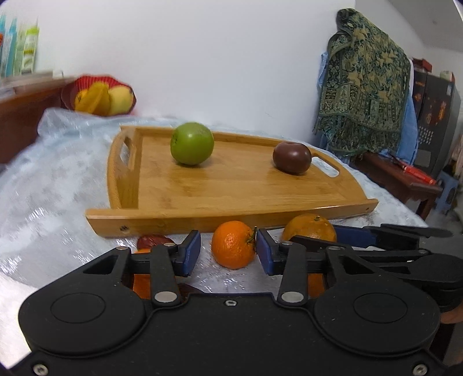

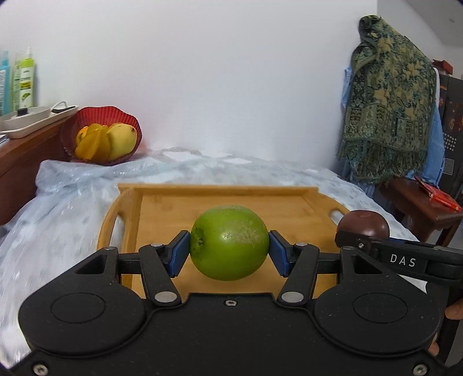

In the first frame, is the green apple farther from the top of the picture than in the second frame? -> no
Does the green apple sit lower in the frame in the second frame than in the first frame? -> yes
